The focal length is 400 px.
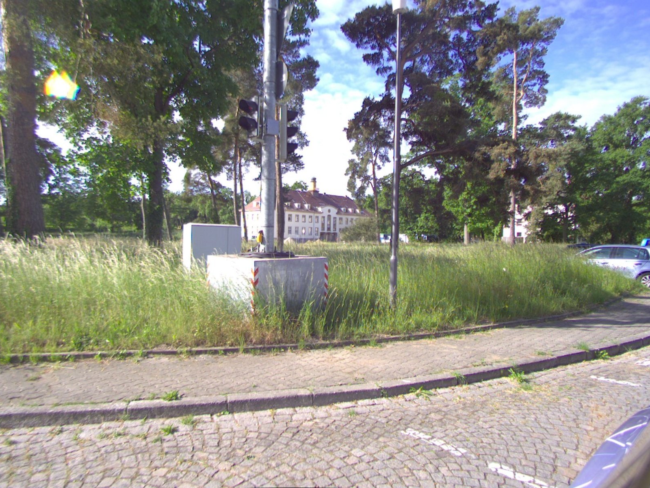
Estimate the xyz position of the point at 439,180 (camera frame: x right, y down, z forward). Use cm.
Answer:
(613, -331, 2230)

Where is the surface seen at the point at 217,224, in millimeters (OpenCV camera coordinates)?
(-2176, -387, 8035)

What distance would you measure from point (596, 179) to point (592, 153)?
6508 millimetres

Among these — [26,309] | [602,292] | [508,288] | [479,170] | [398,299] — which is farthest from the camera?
[479,170]

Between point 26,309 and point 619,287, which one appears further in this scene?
point 619,287

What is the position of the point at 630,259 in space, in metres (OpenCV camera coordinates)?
(10.26, 0.49, 14.42)

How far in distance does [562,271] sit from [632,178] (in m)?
77.5

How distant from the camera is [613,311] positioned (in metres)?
8.86

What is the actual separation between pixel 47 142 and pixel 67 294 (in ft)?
133

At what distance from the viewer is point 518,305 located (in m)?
7.63

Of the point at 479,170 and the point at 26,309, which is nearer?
the point at 26,309

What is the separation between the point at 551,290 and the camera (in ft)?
28.8

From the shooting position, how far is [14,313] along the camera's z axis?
16.1 feet

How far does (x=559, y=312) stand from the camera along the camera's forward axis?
8.15 m

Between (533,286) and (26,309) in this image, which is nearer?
(26,309)

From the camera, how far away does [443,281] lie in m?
8.28

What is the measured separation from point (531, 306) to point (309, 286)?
4.54m

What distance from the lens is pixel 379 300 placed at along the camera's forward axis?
6.58 m

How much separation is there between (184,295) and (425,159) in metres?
20.5

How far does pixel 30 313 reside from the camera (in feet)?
16.3

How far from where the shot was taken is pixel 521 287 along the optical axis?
8.38 meters

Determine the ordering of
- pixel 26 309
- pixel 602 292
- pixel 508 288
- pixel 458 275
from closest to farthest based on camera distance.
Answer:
pixel 26 309 → pixel 458 275 → pixel 508 288 → pixel 602 292

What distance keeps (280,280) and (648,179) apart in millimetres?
84510
